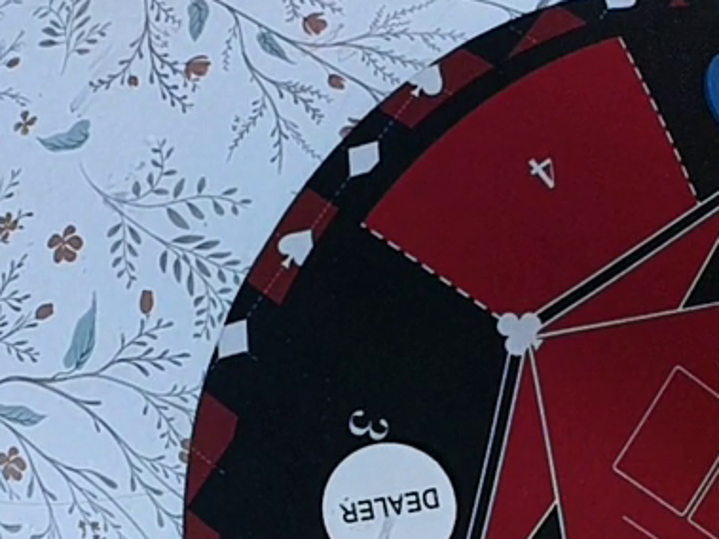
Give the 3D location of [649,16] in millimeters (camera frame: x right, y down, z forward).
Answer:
(123, -112, 246)

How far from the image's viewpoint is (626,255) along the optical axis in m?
0.227

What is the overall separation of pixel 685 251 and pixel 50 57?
0.293 meters

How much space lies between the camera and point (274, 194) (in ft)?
0.813

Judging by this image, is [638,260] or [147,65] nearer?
[638,260]

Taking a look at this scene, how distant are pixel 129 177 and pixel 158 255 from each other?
0.123ft

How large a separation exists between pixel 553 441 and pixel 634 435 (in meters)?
0.031

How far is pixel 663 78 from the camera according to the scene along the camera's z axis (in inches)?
9.43

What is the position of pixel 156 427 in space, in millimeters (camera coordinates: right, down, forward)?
(-78, 59, 234)

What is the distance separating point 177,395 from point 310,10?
16.8cm

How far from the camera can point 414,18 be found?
25.8cm

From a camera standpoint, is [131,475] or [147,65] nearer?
[131,475]

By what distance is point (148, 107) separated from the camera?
0.263 metres

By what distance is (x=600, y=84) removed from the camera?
24.2cm

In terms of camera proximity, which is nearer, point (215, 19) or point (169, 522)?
point (169, 522)

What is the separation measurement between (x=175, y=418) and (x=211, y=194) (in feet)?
0.288

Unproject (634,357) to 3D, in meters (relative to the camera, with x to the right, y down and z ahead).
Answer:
(0.100, 0.031, 0.219)

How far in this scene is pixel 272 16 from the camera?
266 mm

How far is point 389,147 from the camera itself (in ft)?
0.806

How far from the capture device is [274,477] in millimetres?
225

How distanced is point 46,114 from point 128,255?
8.6cm
